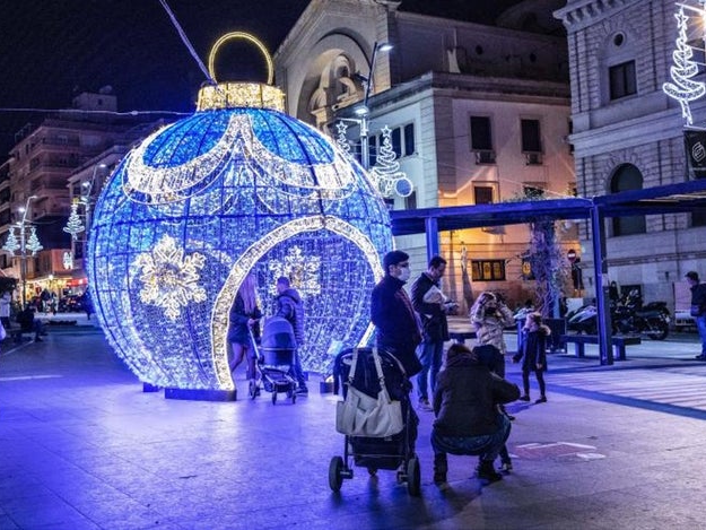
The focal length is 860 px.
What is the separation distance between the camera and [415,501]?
663 cm

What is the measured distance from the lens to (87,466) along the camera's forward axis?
8.05 meters

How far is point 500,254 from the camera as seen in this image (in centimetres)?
3919

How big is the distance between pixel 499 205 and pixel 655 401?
5605mm

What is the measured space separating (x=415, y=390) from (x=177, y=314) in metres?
3.81

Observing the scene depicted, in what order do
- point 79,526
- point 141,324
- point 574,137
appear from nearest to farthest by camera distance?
point 79,526 < point 141,324 < point 574,137

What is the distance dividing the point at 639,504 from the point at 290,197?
732 cm

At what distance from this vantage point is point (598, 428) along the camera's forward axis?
942 cm

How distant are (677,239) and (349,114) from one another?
1905 centimetres

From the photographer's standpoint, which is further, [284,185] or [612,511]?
[284,185]

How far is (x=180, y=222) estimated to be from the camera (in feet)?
39.4

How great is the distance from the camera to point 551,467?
24.9ft

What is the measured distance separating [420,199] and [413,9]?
1050cm

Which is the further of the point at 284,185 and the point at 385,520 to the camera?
the point at 284,185

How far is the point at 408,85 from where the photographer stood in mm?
38564

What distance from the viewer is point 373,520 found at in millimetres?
6121

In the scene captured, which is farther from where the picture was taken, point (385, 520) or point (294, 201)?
point (294, 201)

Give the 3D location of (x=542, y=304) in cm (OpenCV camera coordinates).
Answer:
(496, 103, 2241)

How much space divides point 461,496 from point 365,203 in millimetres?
7139

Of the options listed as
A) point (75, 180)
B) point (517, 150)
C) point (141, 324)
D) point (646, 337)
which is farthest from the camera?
point (75, 180)

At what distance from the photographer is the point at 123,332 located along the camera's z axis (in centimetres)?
1266

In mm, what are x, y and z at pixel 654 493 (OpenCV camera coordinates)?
(2325, 1759, 6607)

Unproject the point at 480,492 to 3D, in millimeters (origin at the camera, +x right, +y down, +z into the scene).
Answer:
(1018, 1810, 6833)
